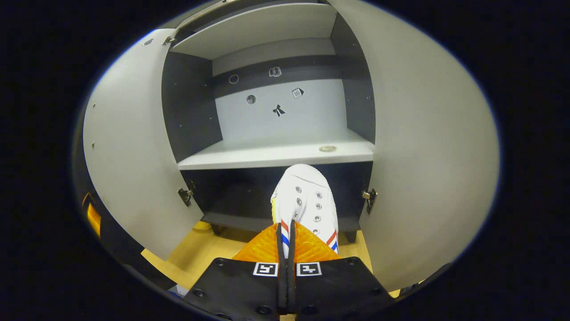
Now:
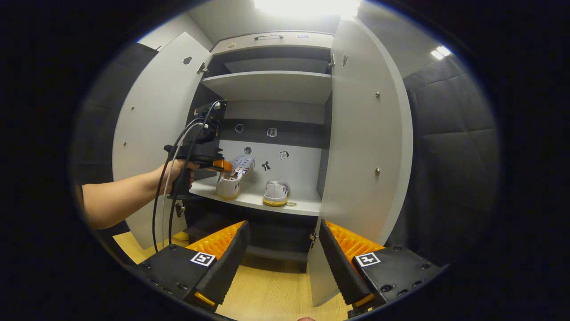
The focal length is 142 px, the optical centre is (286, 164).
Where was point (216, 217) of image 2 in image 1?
[234, 190]
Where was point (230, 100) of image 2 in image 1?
[214, 57]
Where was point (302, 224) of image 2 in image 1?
[340, 176]
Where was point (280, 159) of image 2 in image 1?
[294, 99]
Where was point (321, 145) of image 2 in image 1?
[340, 75]
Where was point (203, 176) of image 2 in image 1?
[206, 145]
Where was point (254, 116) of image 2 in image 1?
[246, 61]
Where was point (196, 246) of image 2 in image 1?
on the gripper
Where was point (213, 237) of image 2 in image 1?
on the gripper
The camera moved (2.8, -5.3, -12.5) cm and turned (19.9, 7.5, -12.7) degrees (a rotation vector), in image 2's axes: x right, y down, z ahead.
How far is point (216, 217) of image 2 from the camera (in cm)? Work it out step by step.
Match in image 1: (234, 190)
Lens distortion: too large to triangulate
Depth by eye ≈ 53.2 cm
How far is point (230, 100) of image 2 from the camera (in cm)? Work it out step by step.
Match in image 1: (214, 57)
Lens distortion: too large to triangulate
Depth by eye ≈ 60.6 cm
